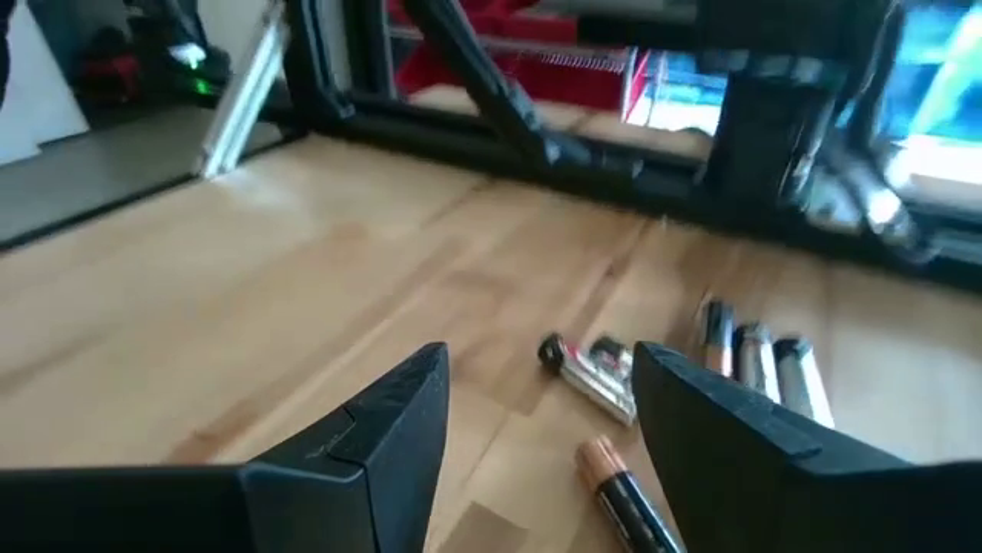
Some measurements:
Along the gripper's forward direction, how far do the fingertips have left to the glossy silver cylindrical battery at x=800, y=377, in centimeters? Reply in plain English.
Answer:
Counting only the direction the gripper points, the glossy silver cylindrical battery at x=800, y=377 is ahead of the jaw tips by 7.0 cm.
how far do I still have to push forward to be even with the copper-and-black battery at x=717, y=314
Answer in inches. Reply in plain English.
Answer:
Counting only the direction the gripper points, the copper-and-black battery at x=717, y=314 is ahead of the jaw tips by 4.2 in.
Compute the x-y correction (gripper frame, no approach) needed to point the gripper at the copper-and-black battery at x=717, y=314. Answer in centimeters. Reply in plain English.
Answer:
The alignment correction needed for the copper-and-black battery at x=717, y=314 in the tool frame is 8.7 cm right and 3.8 cm down.
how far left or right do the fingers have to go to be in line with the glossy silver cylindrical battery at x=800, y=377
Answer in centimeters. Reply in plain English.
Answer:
Measured sideways from the fingers, the position of the glossy silver cylindrical battery at x=800, y=377 is 10.6 cm right.
